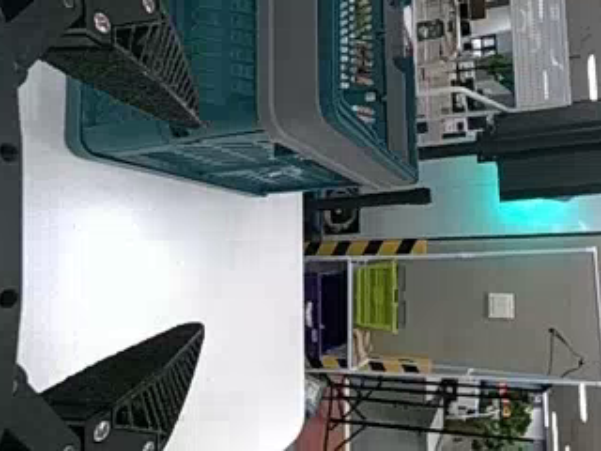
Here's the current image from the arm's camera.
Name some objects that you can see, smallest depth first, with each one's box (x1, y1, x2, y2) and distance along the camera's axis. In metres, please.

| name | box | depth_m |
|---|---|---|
| teal and gray basket | [68, 0, 417, 195] | 0.278 |
| purple plastic crate | [304, 272, 347, 359] | 2.095 |

